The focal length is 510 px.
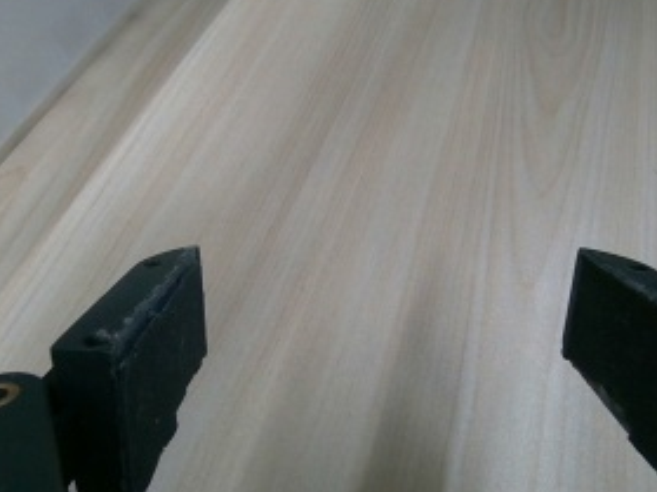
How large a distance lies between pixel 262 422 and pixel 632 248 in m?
0.133

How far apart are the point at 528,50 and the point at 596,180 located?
0.073 metres

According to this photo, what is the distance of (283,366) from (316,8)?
0.164 metres

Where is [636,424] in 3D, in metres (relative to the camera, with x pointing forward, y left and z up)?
(0.078, -0.048, -0.028)

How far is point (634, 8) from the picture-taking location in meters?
0.245

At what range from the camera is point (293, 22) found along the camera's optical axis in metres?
0.222

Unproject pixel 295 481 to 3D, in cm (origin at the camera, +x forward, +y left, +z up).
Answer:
(12.7, 0.8, -5.9)

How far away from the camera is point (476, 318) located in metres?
0.153

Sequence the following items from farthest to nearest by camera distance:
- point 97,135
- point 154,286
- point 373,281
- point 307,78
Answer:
point 307,78
point 97,135
point 373,281
point 154,286

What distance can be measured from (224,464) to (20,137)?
0.131m

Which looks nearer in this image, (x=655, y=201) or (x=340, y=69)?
(x=655, y=201)

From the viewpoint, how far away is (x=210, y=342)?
14.4 cm

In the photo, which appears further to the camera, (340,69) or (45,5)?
(340,69)

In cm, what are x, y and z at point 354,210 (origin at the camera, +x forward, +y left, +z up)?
(17.1, -0.9, 1.2)

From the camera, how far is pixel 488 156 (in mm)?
187

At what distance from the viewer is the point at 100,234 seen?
0.526 feet

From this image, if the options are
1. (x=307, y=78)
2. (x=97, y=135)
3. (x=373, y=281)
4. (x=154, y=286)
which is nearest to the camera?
(x=154, y=286)

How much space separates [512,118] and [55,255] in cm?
16.9

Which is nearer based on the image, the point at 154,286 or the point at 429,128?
the point at 154,286

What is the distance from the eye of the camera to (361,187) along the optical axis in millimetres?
176

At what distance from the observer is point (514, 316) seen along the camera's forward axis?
154 millimetres

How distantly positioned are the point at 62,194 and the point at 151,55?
0.072 metres

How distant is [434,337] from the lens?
0.149 metres
